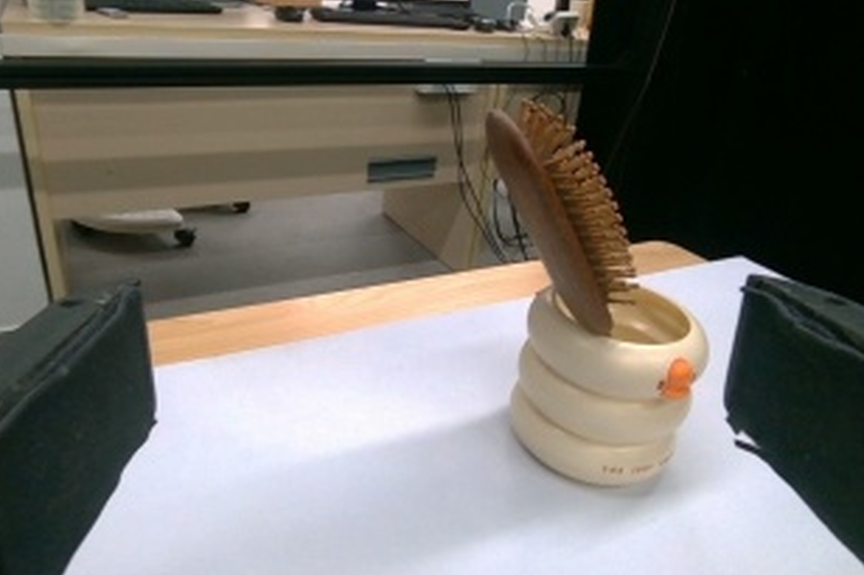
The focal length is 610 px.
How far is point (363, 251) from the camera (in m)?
2.07
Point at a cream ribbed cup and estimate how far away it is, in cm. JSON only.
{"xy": [610, 402], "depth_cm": 33.6}
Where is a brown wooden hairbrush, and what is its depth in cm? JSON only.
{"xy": [562, 211], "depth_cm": 28.3}
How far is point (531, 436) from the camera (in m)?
0.37
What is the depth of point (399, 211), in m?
2.26
